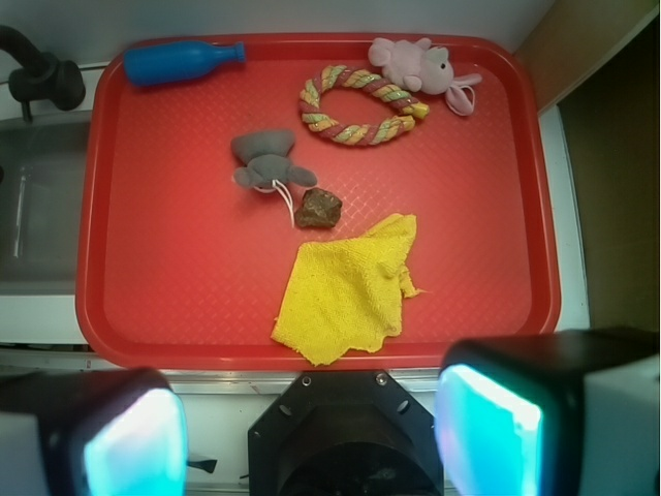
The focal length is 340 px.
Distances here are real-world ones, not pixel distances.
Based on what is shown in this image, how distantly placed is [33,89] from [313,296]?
11.97 inches

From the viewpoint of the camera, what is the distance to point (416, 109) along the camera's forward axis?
0.292 m

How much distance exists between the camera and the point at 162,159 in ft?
0.961

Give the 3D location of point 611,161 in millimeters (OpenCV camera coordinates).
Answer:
(248, -76, 261)

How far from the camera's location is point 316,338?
0.271 meters

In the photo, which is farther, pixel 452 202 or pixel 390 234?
pixel 452 202

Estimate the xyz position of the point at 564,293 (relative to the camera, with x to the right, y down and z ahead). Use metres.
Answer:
(0.225, 0.037, 0.292)

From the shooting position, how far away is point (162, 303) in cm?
27.9

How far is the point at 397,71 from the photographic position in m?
0.289

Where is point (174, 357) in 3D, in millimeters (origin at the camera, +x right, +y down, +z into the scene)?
(-110, 82, 264)

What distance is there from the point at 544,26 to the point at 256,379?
388mm

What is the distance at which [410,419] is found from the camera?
0.829 feet

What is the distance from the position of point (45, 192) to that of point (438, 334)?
1.205ft

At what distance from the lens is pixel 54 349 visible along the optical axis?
27.7cm

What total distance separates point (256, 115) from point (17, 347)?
0.968ft

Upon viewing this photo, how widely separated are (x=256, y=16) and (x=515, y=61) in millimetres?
242

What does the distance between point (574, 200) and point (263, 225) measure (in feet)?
0.943

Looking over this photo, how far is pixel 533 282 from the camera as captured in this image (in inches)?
11.34

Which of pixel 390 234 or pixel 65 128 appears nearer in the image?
pixel 390 234

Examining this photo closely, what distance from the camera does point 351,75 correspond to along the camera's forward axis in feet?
0.974
